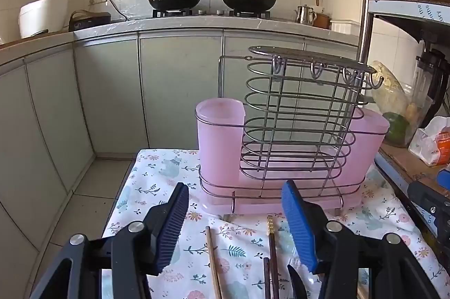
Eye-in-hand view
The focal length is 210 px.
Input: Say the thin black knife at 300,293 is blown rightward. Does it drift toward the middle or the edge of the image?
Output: The edge
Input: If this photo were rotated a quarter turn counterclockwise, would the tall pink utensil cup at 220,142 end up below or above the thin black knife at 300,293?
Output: Below
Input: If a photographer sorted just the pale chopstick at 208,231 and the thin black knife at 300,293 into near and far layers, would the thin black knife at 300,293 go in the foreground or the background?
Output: The foreground
